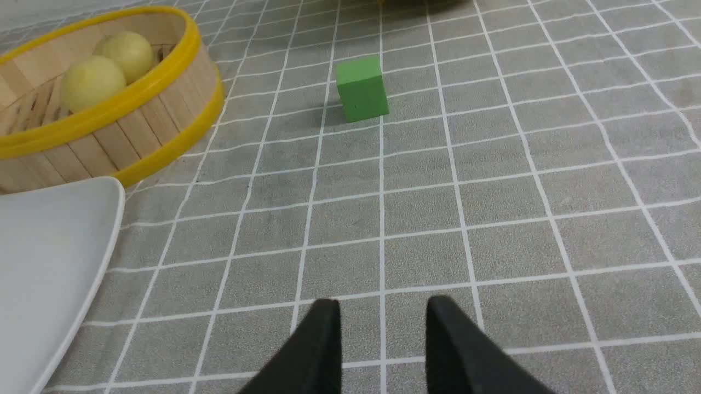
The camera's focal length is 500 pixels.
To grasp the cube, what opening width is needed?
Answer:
It measures about 3.6 centimeters.
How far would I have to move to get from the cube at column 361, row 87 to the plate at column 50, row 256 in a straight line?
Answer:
Close to 24.9 centimeters.
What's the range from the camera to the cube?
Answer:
About 37.8 centimeters from the camera.
